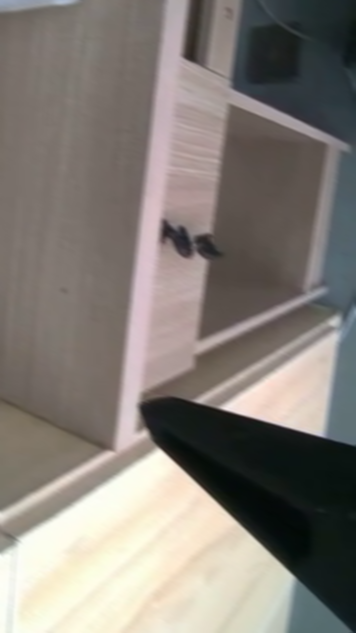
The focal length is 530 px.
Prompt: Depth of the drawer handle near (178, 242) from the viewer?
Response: About 421 mm from the camera.

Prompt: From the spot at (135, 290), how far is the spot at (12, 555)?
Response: The distance is about 185 mm.

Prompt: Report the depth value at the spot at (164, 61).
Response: It's roughly 356 mm from the lens.

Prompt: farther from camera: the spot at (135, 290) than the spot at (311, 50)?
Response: Nope.

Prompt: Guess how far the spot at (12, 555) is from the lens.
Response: About 328 mm.

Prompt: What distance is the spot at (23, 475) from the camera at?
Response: The camera is 381 mm from the spot at (23, 475).

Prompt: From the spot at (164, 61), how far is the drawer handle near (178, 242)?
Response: Estimated: 139 mm.

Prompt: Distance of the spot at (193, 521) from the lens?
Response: Roughly 551 mm from the viewpoint.

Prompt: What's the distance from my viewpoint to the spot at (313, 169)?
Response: 885 mm from the camera.

